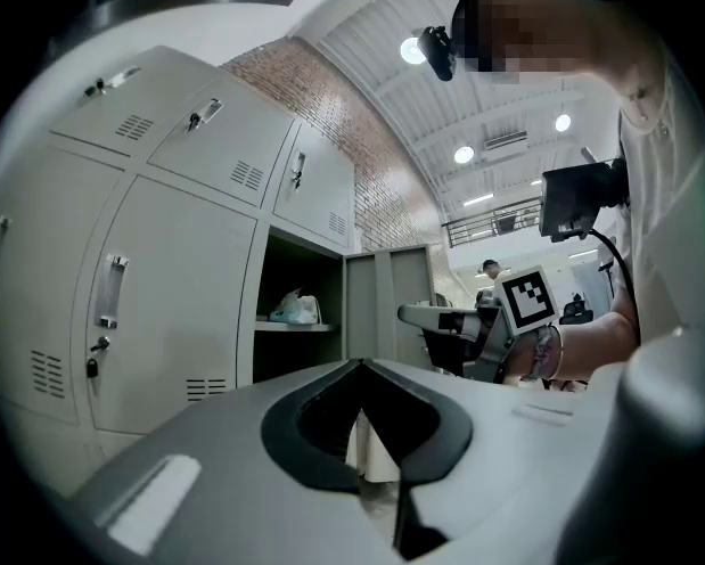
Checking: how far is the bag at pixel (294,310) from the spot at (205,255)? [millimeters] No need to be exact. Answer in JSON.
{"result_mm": 231}
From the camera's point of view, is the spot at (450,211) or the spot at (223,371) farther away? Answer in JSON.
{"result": "spot at (450,211)"}
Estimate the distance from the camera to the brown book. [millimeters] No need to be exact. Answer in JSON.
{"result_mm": null}
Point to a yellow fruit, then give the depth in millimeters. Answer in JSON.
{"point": null, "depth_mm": null}
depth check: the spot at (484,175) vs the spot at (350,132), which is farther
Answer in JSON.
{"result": "spot at (484,175)"}
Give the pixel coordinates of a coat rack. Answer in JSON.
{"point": null}
